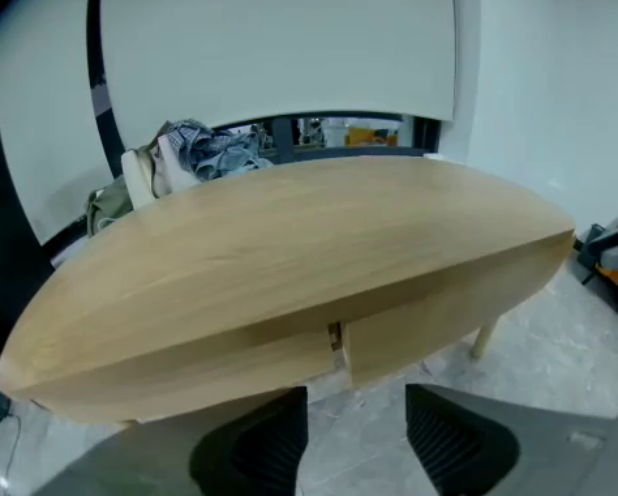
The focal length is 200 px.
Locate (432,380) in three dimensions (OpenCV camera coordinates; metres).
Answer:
(0.304, 0.332, 0.361)

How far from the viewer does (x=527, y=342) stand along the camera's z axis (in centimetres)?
34.1

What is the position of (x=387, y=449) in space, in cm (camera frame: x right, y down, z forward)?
(14.7, 42.1, 25.8)

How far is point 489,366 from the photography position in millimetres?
335

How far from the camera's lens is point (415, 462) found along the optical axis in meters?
0.22

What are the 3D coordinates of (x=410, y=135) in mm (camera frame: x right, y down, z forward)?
(664, -828, 1214)

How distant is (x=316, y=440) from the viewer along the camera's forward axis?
310mm

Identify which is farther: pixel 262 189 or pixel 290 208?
pixel 262 189

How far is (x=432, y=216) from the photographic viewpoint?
0.14 metres

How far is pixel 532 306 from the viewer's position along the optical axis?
445 mm

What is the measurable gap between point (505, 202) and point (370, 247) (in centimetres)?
16.8

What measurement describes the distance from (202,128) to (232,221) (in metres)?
0.67

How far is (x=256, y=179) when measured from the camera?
37.4 centimetres

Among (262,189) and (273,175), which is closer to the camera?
(262,189)

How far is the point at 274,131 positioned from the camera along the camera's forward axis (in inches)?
35.48

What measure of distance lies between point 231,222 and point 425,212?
6.99 inches

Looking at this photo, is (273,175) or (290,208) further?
(273,175)

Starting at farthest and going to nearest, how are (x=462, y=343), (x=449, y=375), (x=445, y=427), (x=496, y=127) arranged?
1. (x=496, y=127)
2. (x=462, y=343)
3. (x=449, y=375)
4. (x=445, y=427)

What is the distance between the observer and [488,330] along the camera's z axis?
1.085ft

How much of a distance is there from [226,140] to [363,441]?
1.04m

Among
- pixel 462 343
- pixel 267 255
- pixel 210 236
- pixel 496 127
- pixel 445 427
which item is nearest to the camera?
pixel 445 427

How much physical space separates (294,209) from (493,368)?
0.64 meters

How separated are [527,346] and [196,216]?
0.88 metres
